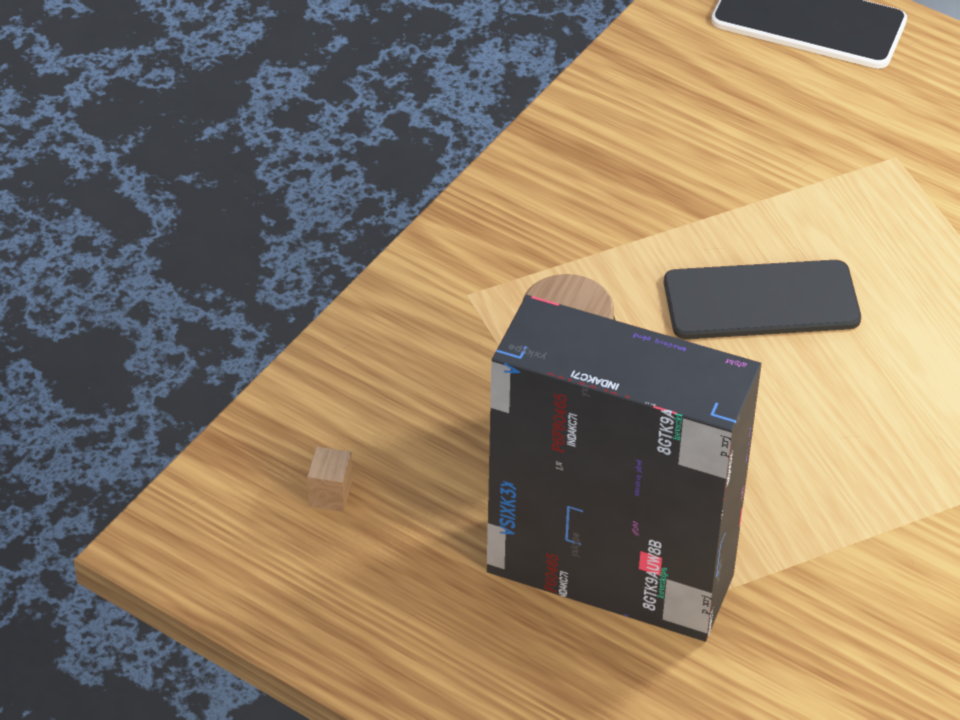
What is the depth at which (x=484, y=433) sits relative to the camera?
76.01 inches

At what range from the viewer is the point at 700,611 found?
1.79 meters

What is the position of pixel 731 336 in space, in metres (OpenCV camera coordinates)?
(0.186, -0.017, 1.995)

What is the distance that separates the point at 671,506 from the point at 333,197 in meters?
1.35

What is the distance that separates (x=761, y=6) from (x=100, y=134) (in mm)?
1065

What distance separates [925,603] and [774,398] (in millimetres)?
205

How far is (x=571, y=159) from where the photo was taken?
2125mm

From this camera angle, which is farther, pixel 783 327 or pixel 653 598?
pixel 783 327

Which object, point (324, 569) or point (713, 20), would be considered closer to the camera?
point (324, 569)

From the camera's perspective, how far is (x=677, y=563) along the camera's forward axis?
1759 millimetres

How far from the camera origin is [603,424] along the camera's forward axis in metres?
1.69

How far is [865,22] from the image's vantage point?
87.72 inches

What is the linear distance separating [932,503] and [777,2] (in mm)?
536

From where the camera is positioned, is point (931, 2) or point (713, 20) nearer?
point (713, 20)

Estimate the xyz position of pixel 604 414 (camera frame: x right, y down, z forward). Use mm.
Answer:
(78, 34, 1682)

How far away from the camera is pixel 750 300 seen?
2.01 metres

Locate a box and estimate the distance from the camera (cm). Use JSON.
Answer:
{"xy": [618, 465], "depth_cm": 171.2}

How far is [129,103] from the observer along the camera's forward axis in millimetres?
3108
